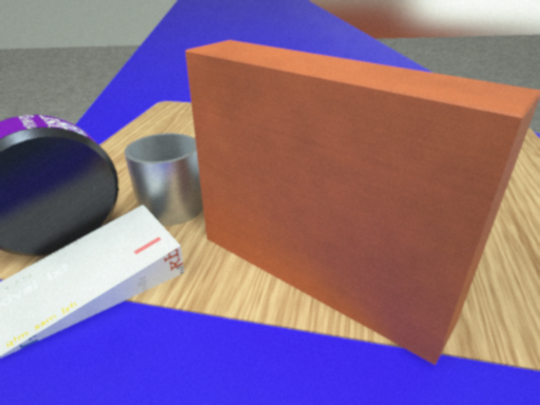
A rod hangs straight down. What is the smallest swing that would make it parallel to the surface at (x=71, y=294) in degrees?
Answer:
79
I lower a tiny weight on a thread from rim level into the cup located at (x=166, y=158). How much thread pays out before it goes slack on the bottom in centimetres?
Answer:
4.3
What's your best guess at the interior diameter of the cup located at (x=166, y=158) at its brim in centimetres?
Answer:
4.5
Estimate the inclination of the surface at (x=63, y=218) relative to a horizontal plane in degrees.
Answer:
90
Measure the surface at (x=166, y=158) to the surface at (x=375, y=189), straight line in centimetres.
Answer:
19.1
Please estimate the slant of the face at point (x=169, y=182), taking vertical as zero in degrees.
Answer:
1
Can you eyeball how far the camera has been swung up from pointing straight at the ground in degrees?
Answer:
57
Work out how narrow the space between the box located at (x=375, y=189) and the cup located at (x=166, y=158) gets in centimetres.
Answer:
2.5
